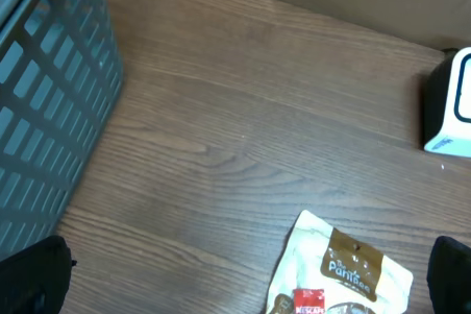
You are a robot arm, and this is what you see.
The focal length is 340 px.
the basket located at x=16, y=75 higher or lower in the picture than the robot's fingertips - higher
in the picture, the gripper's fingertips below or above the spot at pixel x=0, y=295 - above
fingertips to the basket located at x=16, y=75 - 8 inches
